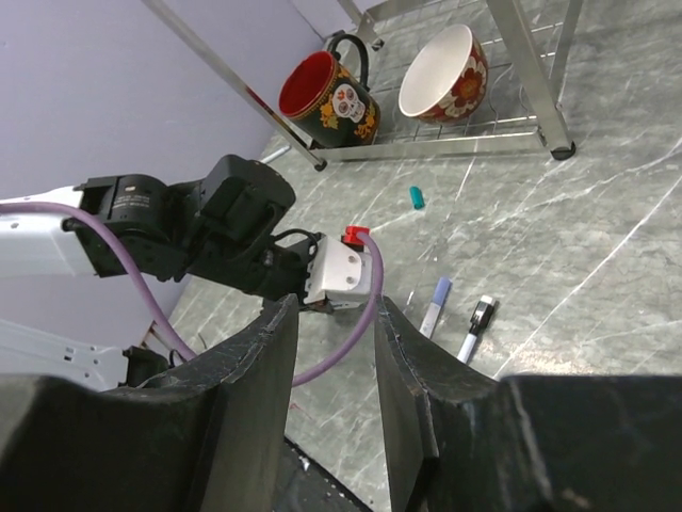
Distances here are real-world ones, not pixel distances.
Q1. How far from the point at column 615, row 75 is the point at column 378, row 66?
A1. About 39.5 cm.

Q2. Given 200 cm, is the point at column 378, row 66 nearer the camera than that? (yes/no)
A2. Yes.

Q3. So how far away from us is the point at column 545, row 177 in this picture?
A3. About 43.2 cm.

Q4. Tell me how far into the scene the point at column 615, row 75 sits, measured from the camera.
A4. About 43.5 cm.

Q5. From the camera's point of view, is the point at column 341, row 379 or the point at column 128, row 191 farther away?
A5. The point at column 341, row 379.

